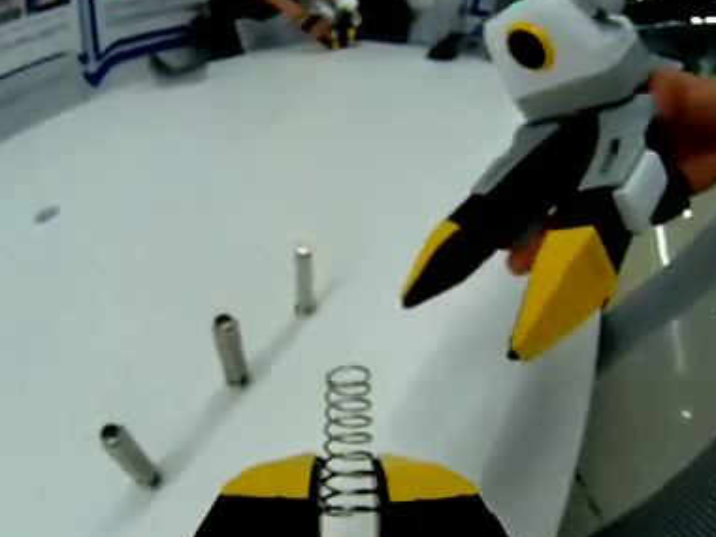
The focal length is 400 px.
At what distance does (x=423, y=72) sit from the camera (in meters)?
1.079

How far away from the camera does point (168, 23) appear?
191.6cm

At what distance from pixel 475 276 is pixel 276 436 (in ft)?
0.720

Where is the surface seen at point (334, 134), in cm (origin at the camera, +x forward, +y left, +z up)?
(59.5, 3.5, 20.7)

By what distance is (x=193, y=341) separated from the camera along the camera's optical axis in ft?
0.882

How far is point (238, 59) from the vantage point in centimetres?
118.7

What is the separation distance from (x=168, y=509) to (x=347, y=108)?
700 mm

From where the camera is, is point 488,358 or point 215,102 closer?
point 488,358

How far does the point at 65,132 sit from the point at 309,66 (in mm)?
698

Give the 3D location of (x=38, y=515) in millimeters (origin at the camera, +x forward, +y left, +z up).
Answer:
(146, 188, -149)

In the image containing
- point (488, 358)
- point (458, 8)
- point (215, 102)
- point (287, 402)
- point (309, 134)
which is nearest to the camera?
point (287, 402)

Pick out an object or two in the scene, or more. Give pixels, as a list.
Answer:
- spring [347, 417]

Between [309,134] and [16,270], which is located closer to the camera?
[16,270]

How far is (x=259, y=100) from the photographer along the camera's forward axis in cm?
74.6

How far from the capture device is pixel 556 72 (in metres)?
0.156

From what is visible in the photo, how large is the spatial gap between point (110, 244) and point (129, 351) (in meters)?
0.156

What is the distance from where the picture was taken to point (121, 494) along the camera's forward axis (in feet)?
0.568

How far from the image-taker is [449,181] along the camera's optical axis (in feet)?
1.609
